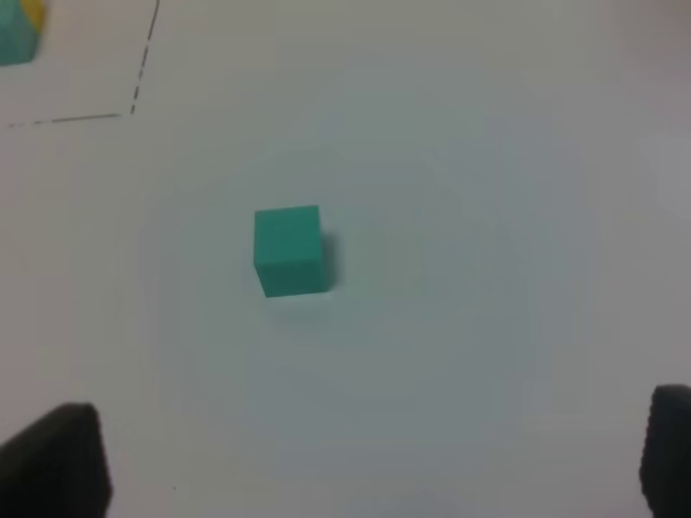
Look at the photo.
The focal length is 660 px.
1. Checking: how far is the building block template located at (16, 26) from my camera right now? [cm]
54.8 cm
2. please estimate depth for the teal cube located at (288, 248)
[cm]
39.0 cm
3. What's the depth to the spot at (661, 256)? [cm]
41.3 cm
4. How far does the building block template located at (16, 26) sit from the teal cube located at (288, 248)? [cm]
34.1 cm
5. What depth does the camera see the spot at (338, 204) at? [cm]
45.7 cm
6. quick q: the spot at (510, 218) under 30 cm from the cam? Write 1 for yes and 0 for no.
0
